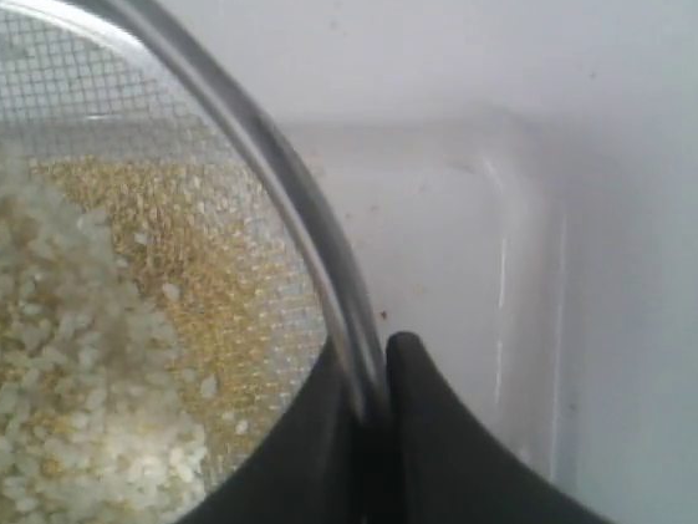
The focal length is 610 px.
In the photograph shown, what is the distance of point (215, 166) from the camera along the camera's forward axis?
141 millimetres

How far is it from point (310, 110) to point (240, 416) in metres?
0.10

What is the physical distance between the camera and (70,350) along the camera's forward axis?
0.471 ft

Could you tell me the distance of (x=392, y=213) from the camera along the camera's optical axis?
7.71 inches

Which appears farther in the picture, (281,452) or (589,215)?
(589,215)

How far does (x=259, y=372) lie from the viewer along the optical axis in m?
0.14

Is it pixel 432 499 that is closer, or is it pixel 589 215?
pixel 432 499

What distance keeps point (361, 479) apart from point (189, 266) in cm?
7.4

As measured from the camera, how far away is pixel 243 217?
14.3cm

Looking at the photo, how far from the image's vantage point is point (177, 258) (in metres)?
0.14

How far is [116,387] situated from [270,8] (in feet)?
0.42

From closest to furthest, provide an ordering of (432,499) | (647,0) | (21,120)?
(432,499) < (21,120) < (647,0)

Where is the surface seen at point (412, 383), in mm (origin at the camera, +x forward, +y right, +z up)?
(96, 10, -19)

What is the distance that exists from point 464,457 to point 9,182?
12.2cm

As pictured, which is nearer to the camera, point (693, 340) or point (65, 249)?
point (65, 249)

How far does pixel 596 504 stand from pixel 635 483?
13 millimetres

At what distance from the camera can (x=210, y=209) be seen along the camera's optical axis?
0.471 ft

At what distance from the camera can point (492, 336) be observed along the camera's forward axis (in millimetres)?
194

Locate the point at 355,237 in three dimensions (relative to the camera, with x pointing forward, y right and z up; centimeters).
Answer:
(19.7, 0.2, 0.8)

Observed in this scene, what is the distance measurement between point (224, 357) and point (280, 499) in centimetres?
7.5

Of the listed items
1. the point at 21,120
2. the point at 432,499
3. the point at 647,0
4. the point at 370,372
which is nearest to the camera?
the point at 432,499

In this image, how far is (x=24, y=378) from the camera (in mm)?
143

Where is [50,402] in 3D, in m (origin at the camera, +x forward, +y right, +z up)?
(0.143, -0.068, -0.032)
